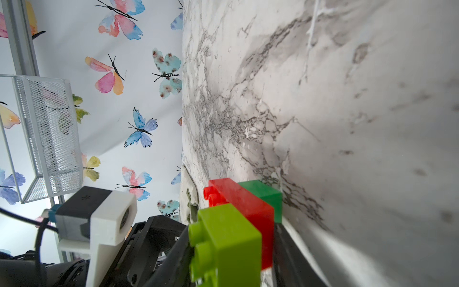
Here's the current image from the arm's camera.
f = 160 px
1. How far am I from the lime green brick located at (225, 239), measured at the fingertips? (Unit: centimetres) Just the number.
3.6
